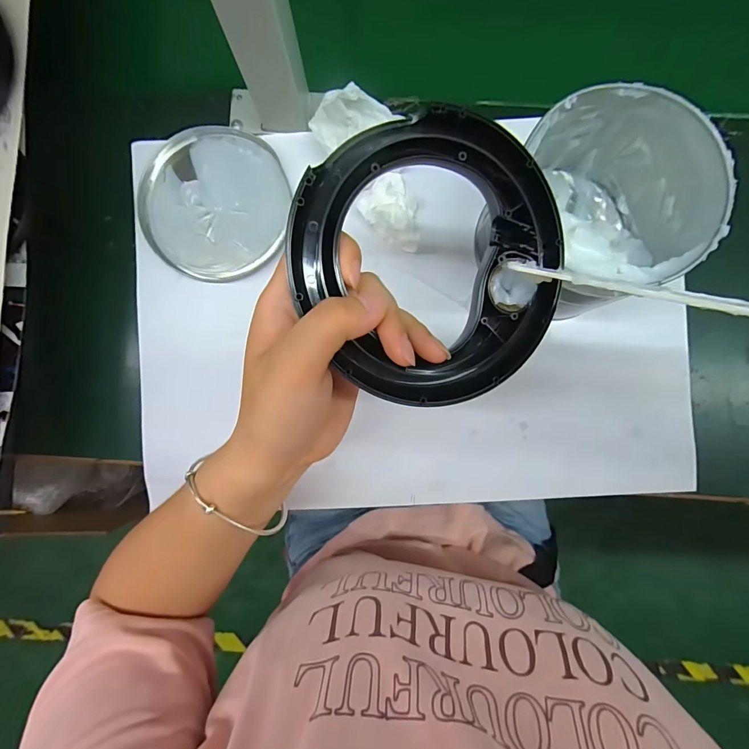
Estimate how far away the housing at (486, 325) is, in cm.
18.0
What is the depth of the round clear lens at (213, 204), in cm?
33.5
